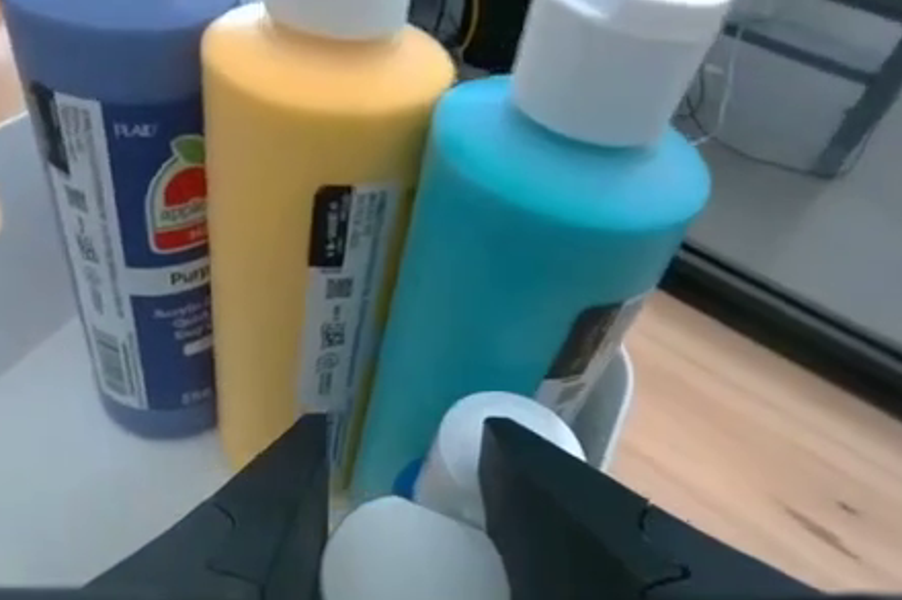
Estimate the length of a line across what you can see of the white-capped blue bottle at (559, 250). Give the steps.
True size ≈ 4.3 cm
Opposite edges: (413, 218), (661, 274)
Size in pixels = √((661 − 413)² + (274 − 218)²) = 254 px
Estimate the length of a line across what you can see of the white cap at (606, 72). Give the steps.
True size ≈ 2.6 cm
Opposite edges: (513, 72), (693, 72)
Size in pixels = 693 − 513 = 180 px
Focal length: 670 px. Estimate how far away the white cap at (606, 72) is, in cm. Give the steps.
Distance from the camera = focal length × true size / size in pixels = 670 × 2.6 / 180 = 9.7 cm
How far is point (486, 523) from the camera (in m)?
0.103
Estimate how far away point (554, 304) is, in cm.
11.0
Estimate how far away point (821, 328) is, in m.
0.279
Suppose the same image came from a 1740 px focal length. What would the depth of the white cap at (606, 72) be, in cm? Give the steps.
Distance from the camera = focal length × true size / size in pixels = 1740 × 2.6 / 180 = 25.1 cm
